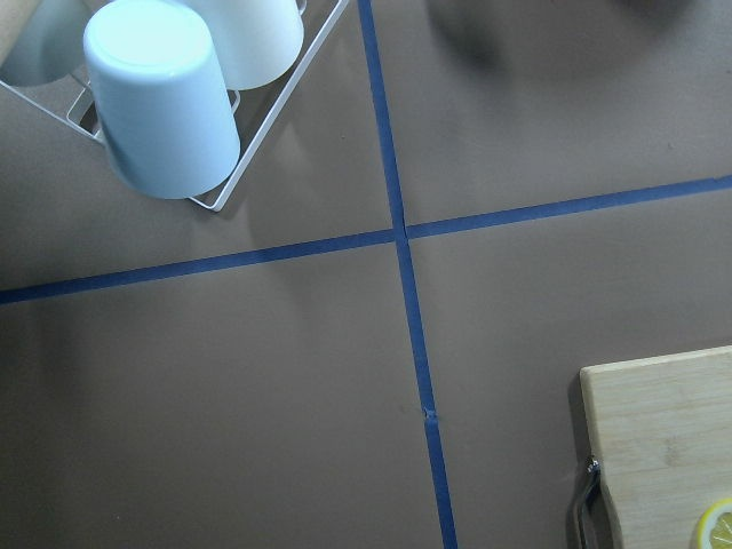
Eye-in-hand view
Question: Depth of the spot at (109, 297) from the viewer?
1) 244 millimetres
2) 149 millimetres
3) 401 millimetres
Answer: 3

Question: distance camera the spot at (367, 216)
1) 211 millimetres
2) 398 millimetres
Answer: 2

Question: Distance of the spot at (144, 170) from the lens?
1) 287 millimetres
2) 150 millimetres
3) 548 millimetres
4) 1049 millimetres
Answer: 1

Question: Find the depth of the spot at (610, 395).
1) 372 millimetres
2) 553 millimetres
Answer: 1

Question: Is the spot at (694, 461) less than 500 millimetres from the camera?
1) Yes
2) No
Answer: 1

